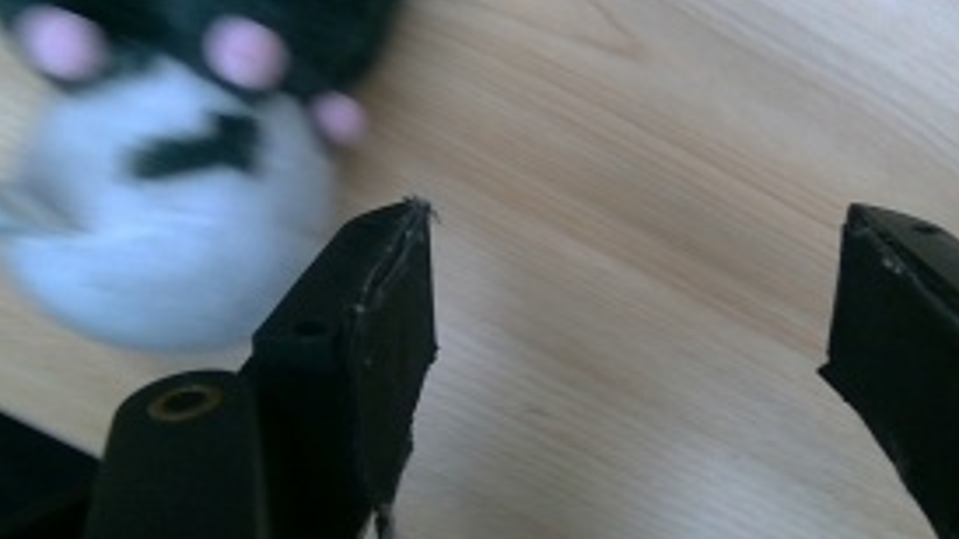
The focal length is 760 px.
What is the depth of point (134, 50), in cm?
11.6
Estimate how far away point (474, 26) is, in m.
0.163
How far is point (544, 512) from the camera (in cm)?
17.1
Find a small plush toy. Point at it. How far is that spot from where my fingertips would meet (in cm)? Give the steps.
Where the fingertips would meet: at (632, 289), depth ≈ 11.2 cm
Small plush toy: at (155, 222), depth ≈ 9.6 cm
Forward = object depth - fingertip depth = 9.6 - 11.2 = -1.6 cm
Right of the fingertips ≈ -6.2 cm
Down from the fingertips ≈ -1.0 cm
Total distance = sqrt(forward^2 + right^2 + down^2) = sqrt((-1.6)^2 + (-6.2)^2 + (-1.0)^2) = 6.5 cm
